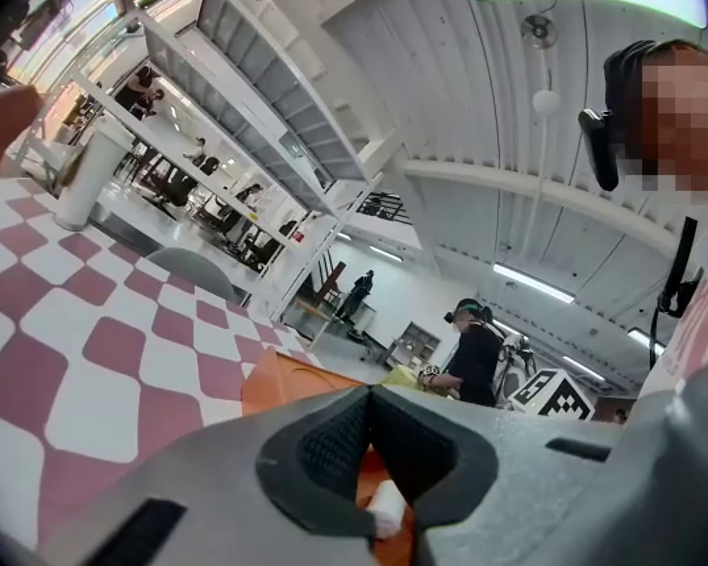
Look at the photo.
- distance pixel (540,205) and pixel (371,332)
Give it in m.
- 4.10m
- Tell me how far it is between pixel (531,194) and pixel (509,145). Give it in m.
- 0.50m
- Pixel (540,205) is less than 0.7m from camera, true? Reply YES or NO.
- NO
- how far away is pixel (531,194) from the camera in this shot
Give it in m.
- 1.40m
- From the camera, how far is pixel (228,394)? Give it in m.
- 0.21m
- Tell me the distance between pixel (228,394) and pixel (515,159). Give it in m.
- 2.48m
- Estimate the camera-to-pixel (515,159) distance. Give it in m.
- 1.41m
